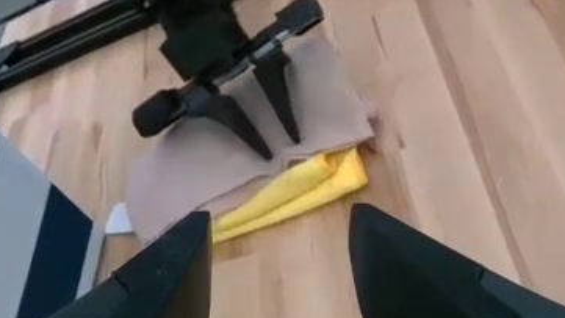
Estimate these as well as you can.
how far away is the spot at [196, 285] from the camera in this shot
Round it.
Approx. 9 centimetres.
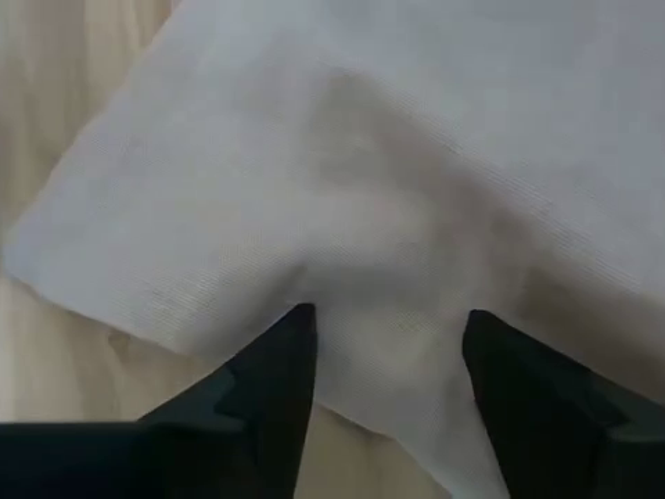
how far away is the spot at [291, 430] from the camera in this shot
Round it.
Approx. 8 centimetres.
